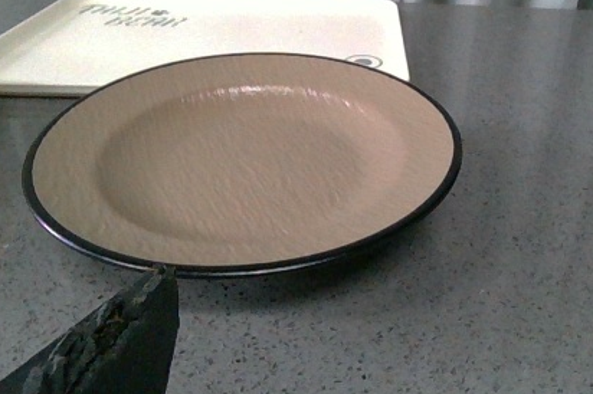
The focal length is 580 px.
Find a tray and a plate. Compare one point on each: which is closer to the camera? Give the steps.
Tray: pixel (94, 39), depth: about 57.0 cm
Plate: pixel (228, 163), depth: about 33.1 cm
Depths: 33.1 < 57.0
Answer: plate
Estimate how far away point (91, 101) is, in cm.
33.0
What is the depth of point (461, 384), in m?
0.23
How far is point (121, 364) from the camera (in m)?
0.08
